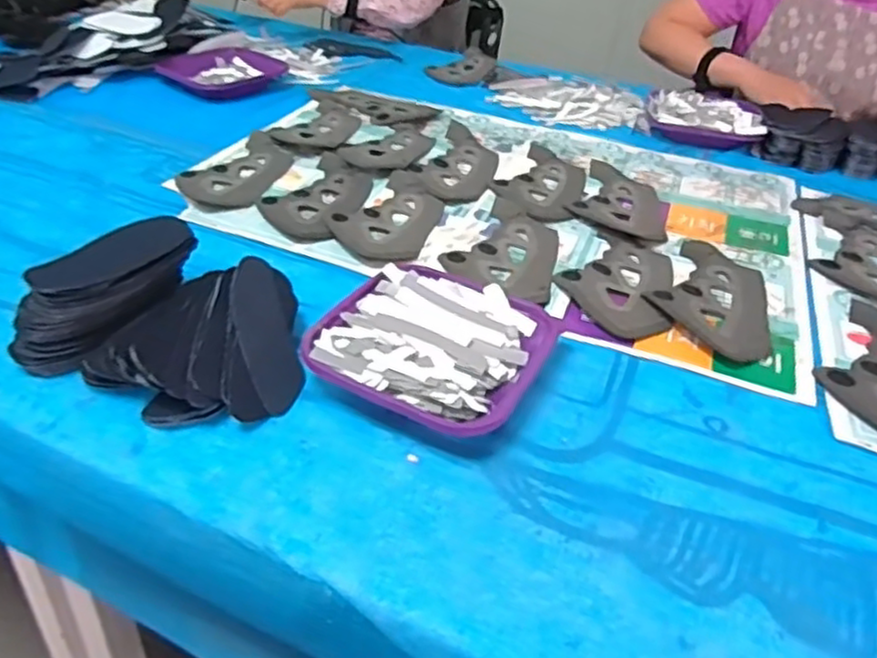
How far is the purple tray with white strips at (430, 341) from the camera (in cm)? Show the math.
Edges: (333, 308), (524, 397)
Real size ≈ 17.9 cm
Apparent size = √((524 − 333)² + (397 − 308)²) = 211 px
Focal length ≈ 690 px
Depth = focal length × real size ÷ apparent size = 690 × 17.9 ÷ 211 = 58.5 cm
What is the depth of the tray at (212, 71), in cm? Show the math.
Edges: (155, 74), (286, 65)
Real size ≈ 22.8 cm
Apparent size = √((286 − 155)² + (74 − 65)²) = 131 px
Depth = focal length × real size ÷ apparent size = 690 × 22.8 ÷ 131 = 120.1 cm
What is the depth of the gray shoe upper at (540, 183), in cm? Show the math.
Edges: (499, 181), (567, 219)
Real size ≈ 10.3 cm
Apparent size = √((567 − 499)² + (219 − 181)²) = 78 px
Depth = focal length × real size ÷ apparent size = 690 × 10.3 ÷ 78 = 91.1 cm
